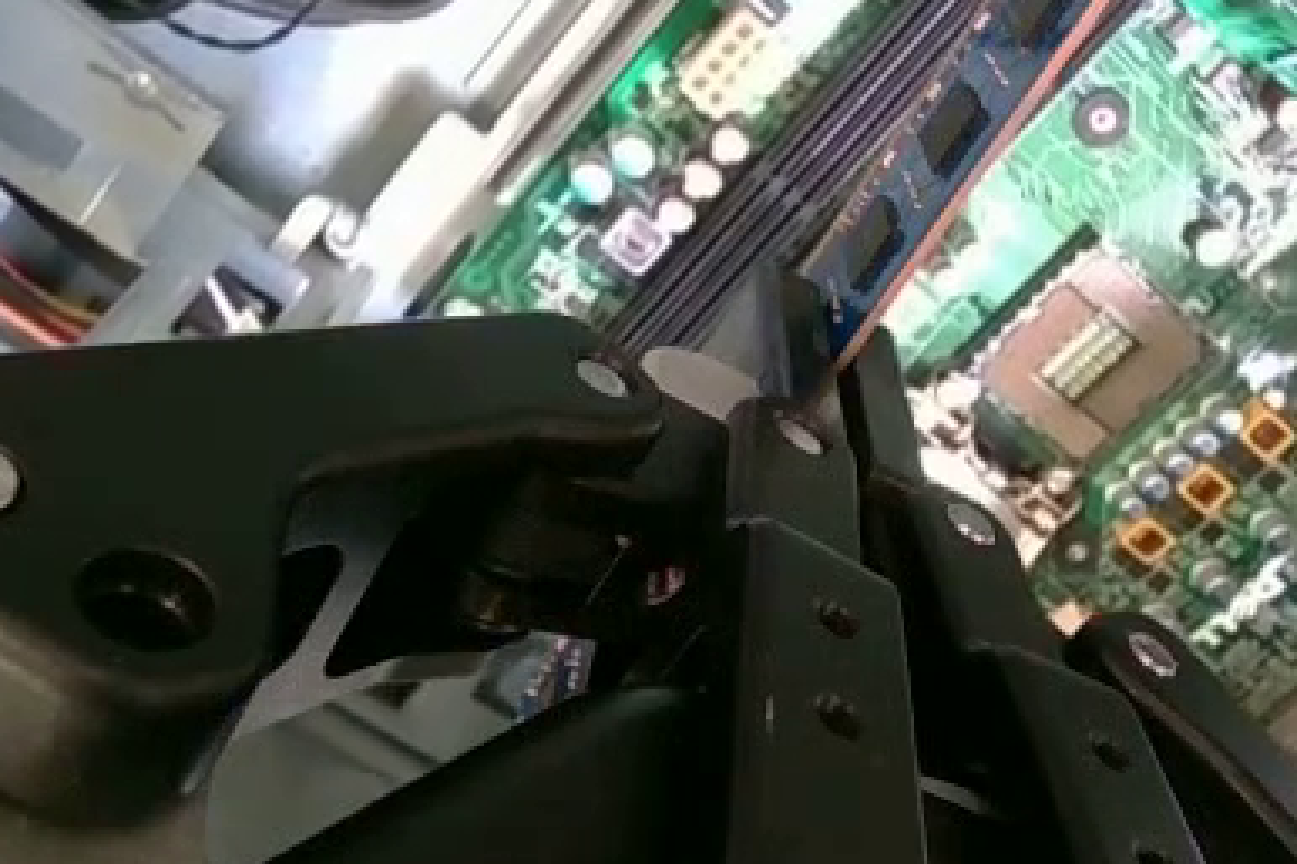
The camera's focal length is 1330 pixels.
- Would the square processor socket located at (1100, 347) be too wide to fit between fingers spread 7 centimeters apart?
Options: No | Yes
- No
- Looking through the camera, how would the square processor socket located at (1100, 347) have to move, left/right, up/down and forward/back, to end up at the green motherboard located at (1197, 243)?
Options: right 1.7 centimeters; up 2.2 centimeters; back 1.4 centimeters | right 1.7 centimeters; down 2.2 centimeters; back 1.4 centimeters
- right 1.7 centimeters; up 2.2 centimeters; back 1.4 centimeters
